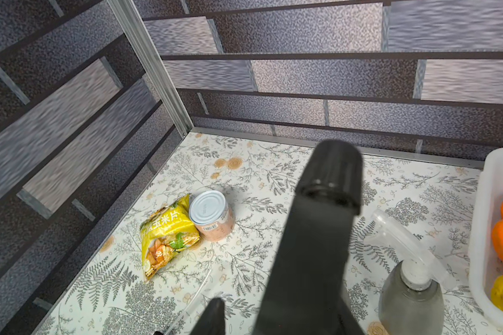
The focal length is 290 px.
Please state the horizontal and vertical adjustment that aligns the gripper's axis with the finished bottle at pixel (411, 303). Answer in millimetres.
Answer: 153 millimetres right / 197 millimetres down
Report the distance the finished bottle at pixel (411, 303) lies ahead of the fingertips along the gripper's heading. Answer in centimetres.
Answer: 15.3 centimetres
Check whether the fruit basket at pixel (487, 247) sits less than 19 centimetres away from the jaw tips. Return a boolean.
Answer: false
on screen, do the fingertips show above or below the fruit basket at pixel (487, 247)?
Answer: below
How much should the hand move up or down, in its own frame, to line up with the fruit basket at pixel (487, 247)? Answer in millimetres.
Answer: 187 millimetres down
